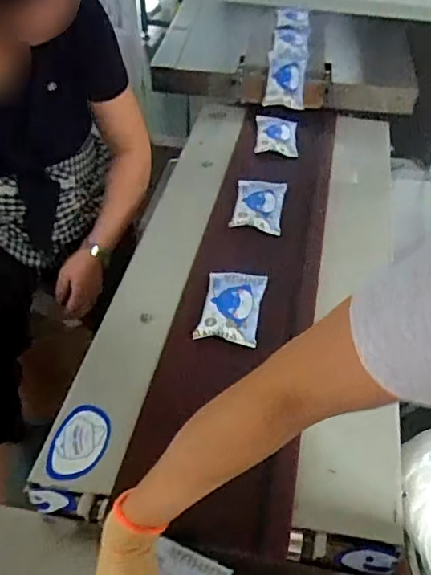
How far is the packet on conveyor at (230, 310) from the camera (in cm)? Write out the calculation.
Edges: (238, 272), (225, 341)
Real span ≈ 10.3 cm
Apparent span = sqrt((238 - 225)^2 + (341 - 272)^2) = 70 px
Focal length ≈ 550 px
Depth = focal length * real span / apparent span = 550 * 10.3 / 70 = 80.9 cm
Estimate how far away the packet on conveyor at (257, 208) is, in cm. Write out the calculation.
Edges: (271, 182), (263, 233)
Real span ≈ 9.4 cm
Apparent span = sqrt((271 - 263)^2 + (233 - 182)^2) = 52 px
Depth = focal length * real span / apparent span = 550 * 9.4 / 52 = 99.4 cm
